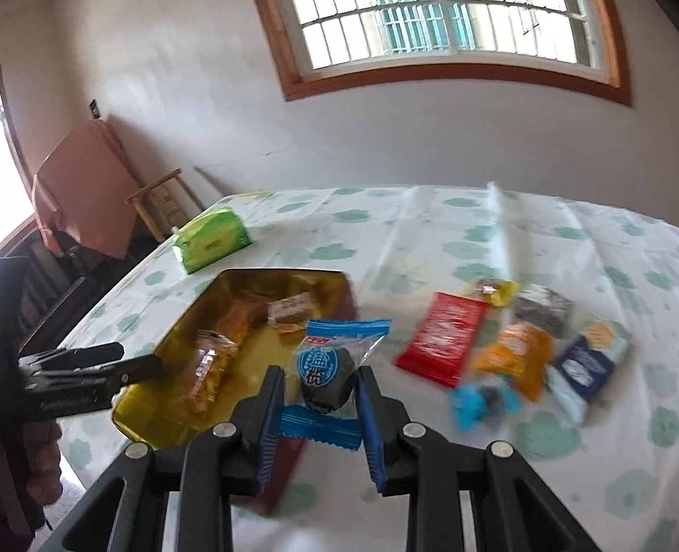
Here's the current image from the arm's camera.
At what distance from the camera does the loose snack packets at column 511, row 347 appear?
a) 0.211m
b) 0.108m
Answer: a
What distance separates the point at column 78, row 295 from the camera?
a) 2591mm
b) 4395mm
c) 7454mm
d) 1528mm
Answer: d
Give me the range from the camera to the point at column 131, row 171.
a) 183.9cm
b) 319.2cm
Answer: a
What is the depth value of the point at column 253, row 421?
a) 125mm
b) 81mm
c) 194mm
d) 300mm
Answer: b
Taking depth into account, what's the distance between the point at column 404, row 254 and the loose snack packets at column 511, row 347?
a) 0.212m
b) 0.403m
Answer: a
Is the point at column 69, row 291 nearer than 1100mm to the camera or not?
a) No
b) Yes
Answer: a
